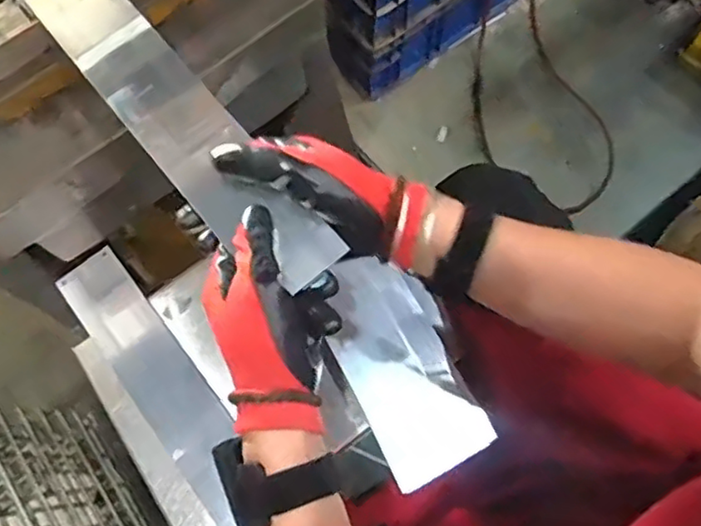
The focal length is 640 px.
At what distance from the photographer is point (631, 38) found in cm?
128.3

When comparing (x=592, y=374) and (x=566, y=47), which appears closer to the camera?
(x=592, y=374)

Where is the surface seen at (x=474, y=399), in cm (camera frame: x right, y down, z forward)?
(11.0, 12.0, 57.7)

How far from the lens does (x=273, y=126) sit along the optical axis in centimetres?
77.2

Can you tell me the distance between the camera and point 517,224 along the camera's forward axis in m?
0.415

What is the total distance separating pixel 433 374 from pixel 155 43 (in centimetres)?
35.9

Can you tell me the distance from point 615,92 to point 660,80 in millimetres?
90

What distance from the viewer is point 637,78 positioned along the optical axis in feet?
4.066

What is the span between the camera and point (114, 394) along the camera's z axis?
1.966 ft

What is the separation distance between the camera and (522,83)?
1272mm

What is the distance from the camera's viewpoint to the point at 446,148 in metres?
1.223

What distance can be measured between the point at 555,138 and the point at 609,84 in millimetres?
169

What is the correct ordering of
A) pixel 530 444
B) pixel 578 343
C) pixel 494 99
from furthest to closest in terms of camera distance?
pixel 494 99, pixel 530 444, pixel 578 343

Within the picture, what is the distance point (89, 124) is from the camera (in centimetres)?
51.3

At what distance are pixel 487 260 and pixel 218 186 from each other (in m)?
0.187

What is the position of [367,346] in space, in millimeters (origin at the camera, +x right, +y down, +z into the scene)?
(15, 74, 579)

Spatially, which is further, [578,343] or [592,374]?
[592,374]

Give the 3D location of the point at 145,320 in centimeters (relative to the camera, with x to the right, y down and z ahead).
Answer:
(-19.8, 5.4, 61.7)

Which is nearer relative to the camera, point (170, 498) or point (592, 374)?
point (592, 374)

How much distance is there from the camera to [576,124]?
47.61 inches

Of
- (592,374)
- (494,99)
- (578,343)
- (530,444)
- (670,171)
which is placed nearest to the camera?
(578,343)

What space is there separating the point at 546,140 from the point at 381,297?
76.8cm

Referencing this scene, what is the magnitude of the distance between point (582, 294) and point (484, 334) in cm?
13.5
